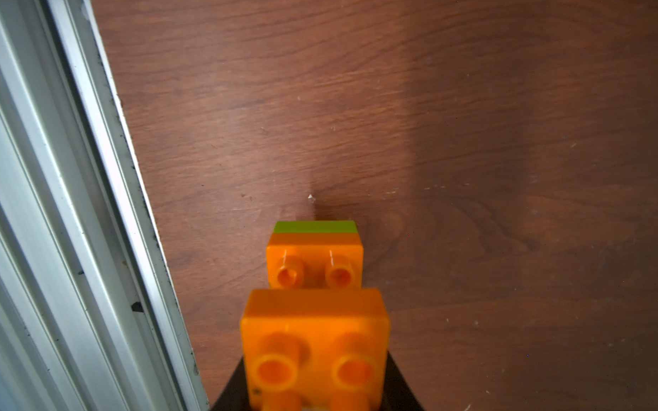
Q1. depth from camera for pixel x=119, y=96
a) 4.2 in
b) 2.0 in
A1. a

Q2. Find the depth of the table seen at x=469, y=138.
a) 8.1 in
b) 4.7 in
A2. b

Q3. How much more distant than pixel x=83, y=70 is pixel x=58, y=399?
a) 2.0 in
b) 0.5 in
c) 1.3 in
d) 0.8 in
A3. a

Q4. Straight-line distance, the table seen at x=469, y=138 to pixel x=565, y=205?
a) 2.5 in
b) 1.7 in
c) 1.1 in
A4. a

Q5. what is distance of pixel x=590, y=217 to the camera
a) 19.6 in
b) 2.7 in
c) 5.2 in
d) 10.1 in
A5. c

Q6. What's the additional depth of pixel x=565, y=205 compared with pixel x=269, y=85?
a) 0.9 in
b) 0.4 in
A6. a

